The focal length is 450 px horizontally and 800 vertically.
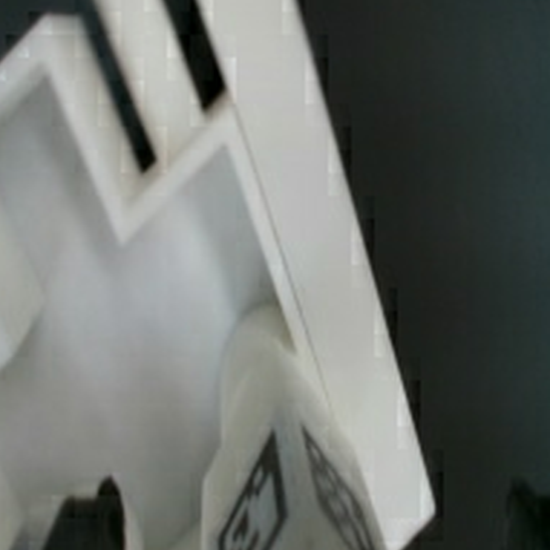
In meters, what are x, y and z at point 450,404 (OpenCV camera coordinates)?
(0.069, 0.028, 0.176)

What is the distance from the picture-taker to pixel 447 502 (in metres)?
0.183

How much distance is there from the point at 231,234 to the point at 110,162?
4.1 cm

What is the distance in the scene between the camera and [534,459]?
0.186m

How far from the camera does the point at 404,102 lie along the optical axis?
0.155m

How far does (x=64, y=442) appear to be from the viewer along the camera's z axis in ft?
0.507

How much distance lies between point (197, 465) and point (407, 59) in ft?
0.353

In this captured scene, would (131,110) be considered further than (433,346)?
No

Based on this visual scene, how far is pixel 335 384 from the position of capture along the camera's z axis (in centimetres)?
13.5

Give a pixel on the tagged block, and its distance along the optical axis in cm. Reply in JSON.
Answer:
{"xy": [300, 485], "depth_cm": 8.9}

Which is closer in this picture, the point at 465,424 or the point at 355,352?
the point at 355,352

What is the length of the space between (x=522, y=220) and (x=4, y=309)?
0.172m

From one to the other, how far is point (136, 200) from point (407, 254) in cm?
9.5

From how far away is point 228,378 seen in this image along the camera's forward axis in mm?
148

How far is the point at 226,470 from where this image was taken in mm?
118

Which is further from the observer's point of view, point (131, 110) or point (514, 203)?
point (514, 203)

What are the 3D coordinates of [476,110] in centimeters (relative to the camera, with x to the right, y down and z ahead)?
(7.1, -3.2, 15.9)

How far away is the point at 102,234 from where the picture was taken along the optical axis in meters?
0.146
